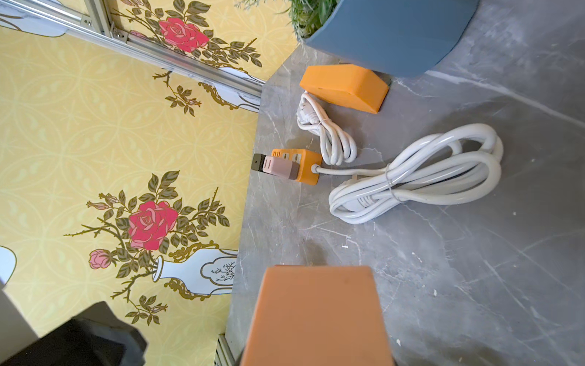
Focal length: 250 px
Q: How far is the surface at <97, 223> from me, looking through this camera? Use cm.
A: 64.6 cm
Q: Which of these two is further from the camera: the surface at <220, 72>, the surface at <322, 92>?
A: the surface at <220, 72>
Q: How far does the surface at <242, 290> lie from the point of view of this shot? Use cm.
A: 62.9 cm
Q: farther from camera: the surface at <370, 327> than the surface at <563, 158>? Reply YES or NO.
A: NO
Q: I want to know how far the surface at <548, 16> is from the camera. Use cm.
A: 16.1 cm
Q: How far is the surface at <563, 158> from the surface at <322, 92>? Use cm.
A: 27.0 cm
